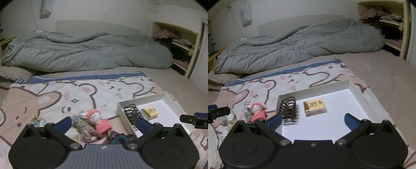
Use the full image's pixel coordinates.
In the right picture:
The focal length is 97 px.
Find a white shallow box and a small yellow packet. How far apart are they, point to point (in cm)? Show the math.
White shallow box: pixel (349, 84), depth ≈ 41.1 cm
Small yellow packet: pixel (315, 106), depth ≈ 34.0 cm
Difference across the image ≈ 17.5 cm
Depth difference = 41.1 - 34.0 = 7.1 cm
Distance = sqrt(difference across the image^2 + depth difference^2) = sqrt(17.5^2 + 7.1^2) = 18.9 cm
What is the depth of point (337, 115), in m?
0.333
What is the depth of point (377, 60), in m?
0.662
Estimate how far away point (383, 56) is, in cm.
69.5
